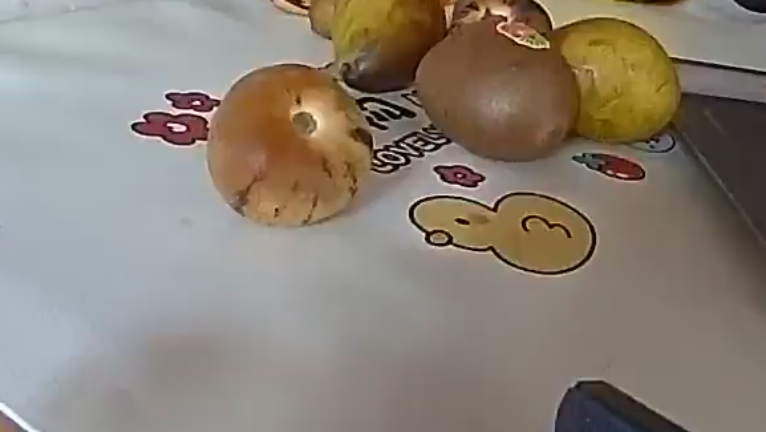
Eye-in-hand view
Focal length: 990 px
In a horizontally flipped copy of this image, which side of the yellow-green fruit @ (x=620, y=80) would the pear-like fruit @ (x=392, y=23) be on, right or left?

Right.

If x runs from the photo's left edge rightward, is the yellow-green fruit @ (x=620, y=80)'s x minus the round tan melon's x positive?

Yes.

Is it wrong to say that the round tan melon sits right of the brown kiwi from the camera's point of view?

Yes.

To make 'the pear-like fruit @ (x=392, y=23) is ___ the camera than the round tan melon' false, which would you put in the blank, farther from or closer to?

Closer to.

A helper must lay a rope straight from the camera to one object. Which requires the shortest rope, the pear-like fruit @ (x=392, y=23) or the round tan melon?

The round tan melon.

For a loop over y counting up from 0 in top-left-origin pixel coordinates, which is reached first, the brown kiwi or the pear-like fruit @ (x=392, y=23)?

The pear-like fruit.

